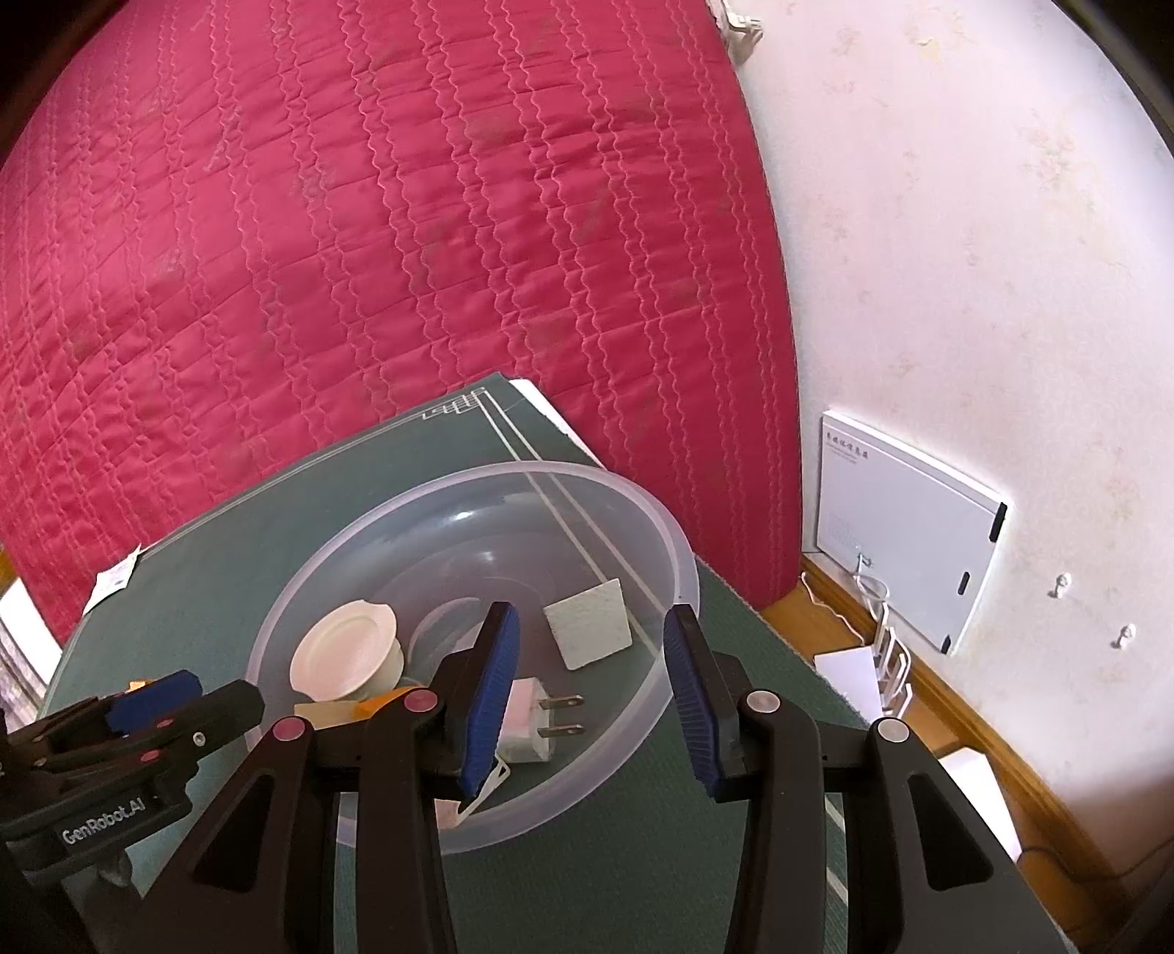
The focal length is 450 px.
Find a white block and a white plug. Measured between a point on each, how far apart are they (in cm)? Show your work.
White block: at (588, 624), depth ≈ 16.9 cm
White plug: at (527, 730), depth ≈ 13.8 cm
Offset across the image ≈ 3.7 cm
Depth offset = 16.9 - 13.8 = 3.1 cm
Distance = √(offset across the image² + depth offset²) = √(3.7² + 3.1²) = 4.8 cm
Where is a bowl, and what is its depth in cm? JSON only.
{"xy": [532, 534], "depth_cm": 26.7}
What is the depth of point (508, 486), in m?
0.277
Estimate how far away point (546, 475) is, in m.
0.269
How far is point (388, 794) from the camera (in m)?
0.052
